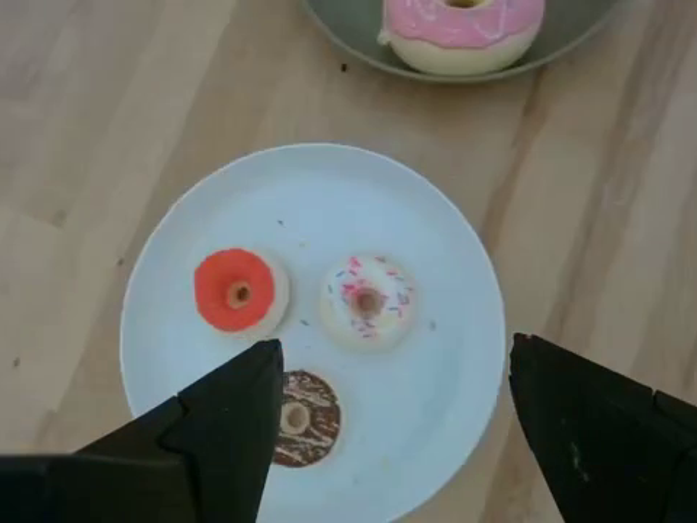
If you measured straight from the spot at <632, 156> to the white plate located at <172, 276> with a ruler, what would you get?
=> 26.9 centimeters
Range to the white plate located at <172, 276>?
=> 26.2 centimeters
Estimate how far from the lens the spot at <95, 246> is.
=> 29.1 centimeters
